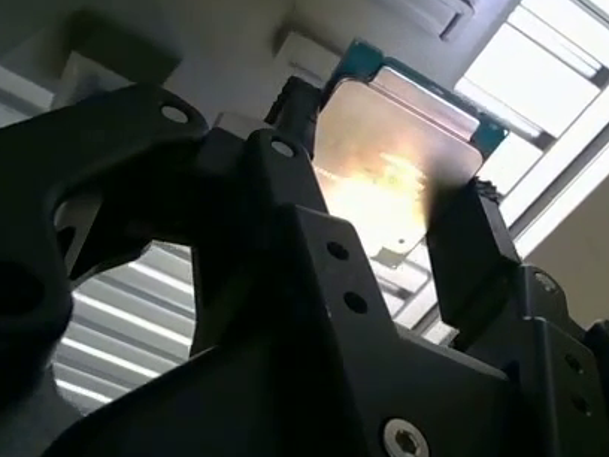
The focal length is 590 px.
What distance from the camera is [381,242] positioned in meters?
0.157

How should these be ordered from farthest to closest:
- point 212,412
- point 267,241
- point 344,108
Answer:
1. point 344,108
2. point 267,241
3. point 212,412

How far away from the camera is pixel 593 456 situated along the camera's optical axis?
75mm

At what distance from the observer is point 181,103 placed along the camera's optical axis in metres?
0.111

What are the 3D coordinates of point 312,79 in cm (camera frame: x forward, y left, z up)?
(24.6, -0.4, 6.3)

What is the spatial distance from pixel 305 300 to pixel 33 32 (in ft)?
0.433

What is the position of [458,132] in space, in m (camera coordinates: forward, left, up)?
(0.136, -0.037, 0.023)

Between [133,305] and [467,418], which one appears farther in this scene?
[133,305]

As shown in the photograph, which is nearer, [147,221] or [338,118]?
[147,221]

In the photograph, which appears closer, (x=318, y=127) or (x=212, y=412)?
(x=212, y=412)

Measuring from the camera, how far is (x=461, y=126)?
135 millimetres

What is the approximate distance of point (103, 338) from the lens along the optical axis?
37.6 cm

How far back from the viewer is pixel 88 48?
0.742ft

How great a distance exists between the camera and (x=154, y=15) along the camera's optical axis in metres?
0.246

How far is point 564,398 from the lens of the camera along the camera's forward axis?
0.268 ft

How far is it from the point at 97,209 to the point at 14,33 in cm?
8.2

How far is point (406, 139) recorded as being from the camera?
138mm

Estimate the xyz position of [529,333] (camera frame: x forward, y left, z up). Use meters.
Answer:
(0.096, -0.037, -0.017)

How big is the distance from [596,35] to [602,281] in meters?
1.285

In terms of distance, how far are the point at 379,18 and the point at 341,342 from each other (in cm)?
19.7

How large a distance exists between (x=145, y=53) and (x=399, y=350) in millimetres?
213

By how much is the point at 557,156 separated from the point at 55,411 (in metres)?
0.265

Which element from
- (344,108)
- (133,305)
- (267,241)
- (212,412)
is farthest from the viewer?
(133,305)
